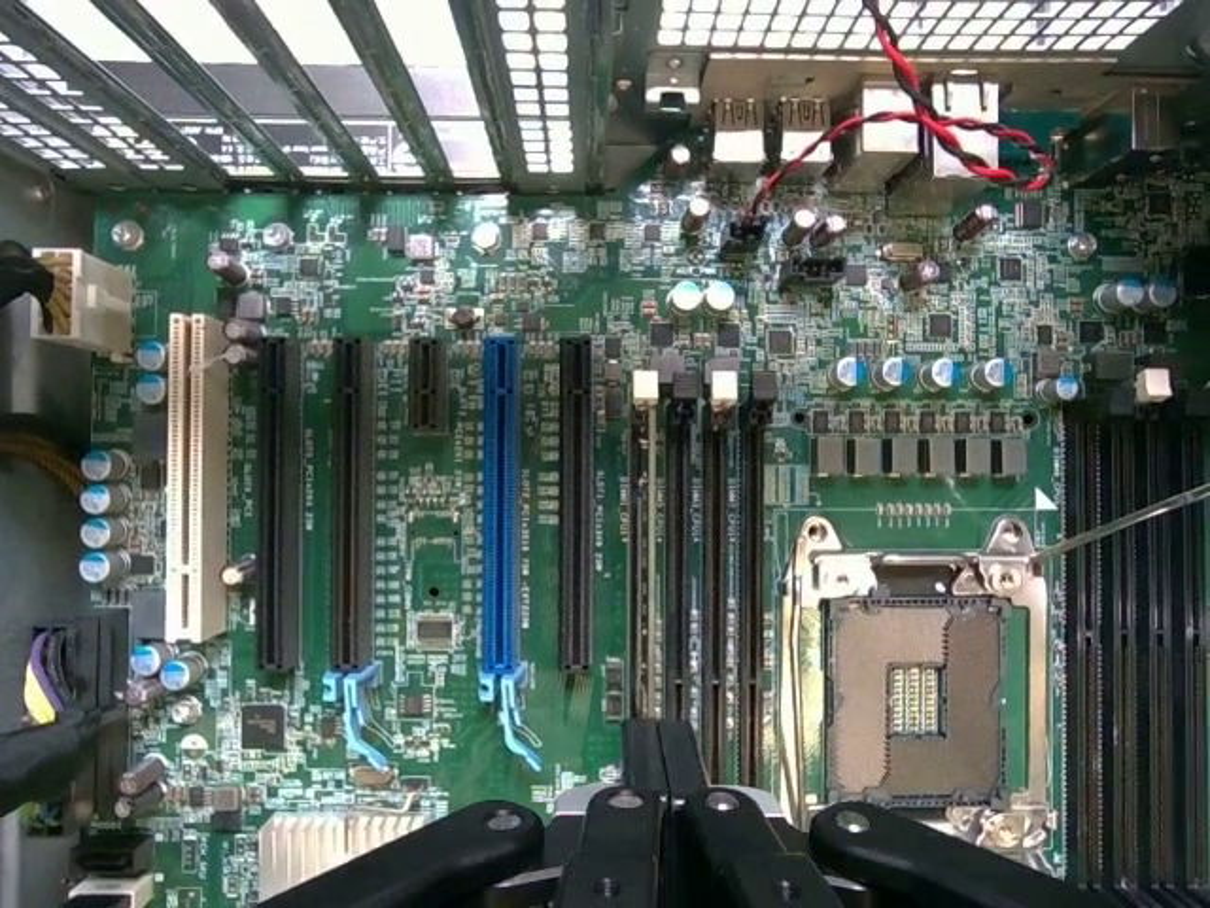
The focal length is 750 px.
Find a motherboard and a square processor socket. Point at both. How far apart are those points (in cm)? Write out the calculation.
Motherboard: pixel (481, 481), depth ≈ 20.9 cm
Square processor socket: pixel (914, 663), depth ≈ 21.0 cm
Gap in the image plane ≈ 13.3 cm
Depth gap = 21.0 - 20.9 = 0.1 cm
Distance = √(gap in the image plane² + depth gap²) = √(13.3² + 0.1²) = 13.3 cm
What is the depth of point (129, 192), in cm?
20.7
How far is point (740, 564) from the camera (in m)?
0.21
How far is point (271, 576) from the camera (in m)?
0.20
